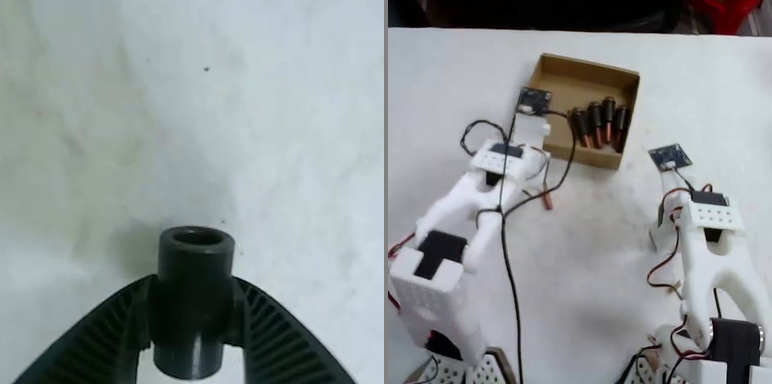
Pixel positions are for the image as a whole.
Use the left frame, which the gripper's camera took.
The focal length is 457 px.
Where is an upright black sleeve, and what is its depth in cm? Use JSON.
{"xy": [193, 297], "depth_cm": 11.0}
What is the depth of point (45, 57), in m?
0.113
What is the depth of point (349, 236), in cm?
13.0
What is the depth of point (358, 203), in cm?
12.7
